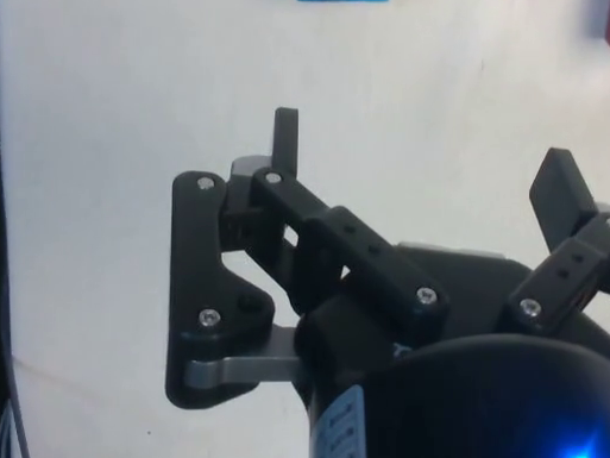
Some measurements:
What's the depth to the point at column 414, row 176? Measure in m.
approximately 0.518 m
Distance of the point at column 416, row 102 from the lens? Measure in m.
approximately 0.480 m
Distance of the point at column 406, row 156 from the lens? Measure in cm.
approximately 50.7 cm
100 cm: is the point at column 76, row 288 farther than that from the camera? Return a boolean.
false
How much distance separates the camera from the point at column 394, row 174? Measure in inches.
approximately 20.3 in
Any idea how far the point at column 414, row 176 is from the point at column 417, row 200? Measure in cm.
approximately 2.1 cm
